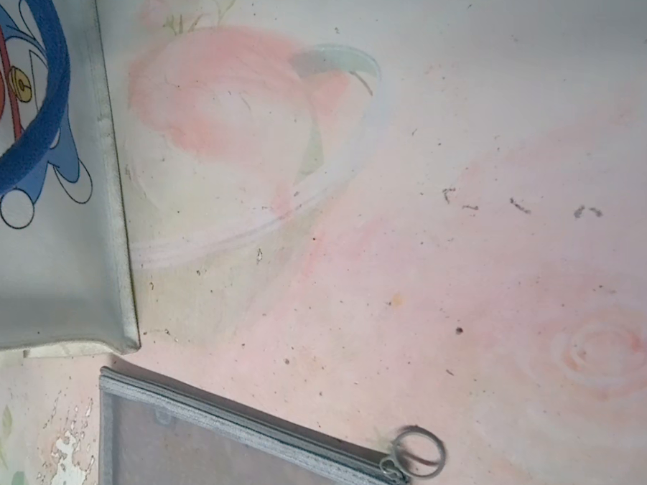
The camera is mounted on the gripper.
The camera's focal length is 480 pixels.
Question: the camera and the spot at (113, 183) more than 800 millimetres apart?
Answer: no

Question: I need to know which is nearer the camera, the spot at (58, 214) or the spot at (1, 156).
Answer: the spot at (1, 156)

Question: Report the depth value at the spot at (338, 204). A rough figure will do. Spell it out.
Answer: two hundred eighty-one millimetres

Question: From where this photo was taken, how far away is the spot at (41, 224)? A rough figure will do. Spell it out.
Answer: two hundred sixty-five millimetres

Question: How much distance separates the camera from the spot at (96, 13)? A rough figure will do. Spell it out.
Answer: three hundred forty-five millimetres

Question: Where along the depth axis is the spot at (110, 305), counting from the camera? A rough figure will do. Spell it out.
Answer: three hundred twelve millimetres

